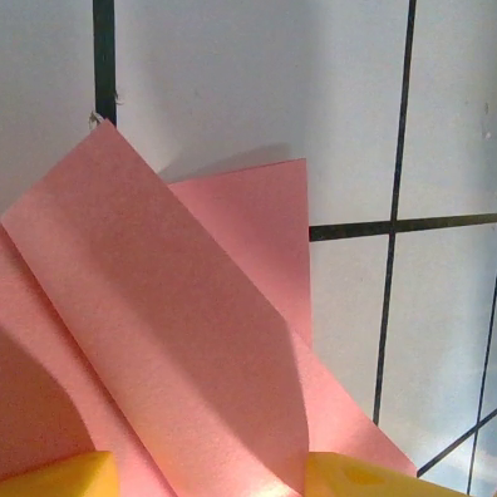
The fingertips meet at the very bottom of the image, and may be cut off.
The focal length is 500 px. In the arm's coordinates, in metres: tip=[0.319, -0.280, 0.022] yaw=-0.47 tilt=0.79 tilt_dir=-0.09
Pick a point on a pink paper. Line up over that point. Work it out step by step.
Pink paper: pixel (219, 385)
Going straight down, the gripper lands at: (208, 474)
Error right in the picture: about 0.000 m
Error up in the picture: about 0.018 m
Picture right, in the arm's axes = (cos(yaw), sin(yaw)) = (cos(-0.47), sin(-0.47)) = (0.892, -0.453)
Picture up, in the arm's axes = (-sin(yaw), cos(yaw)) = (0.453, 0.892)
Move = error right * picture right + error up * picture up = 0.000 * (0.892, -0.453) + 0.018 * (0.453, 0.892) = (0.008, 0.016) m
New position = tip + move = (0.319, -0.280) + (0.008, 0.016) = (0.327, -0.264) m
Distance to move = sqrt(0.008^2 + 0.016^2) = 0.018 m
Lined up before the move (within 0.02 m)? 0.018 < 0.02, so yes
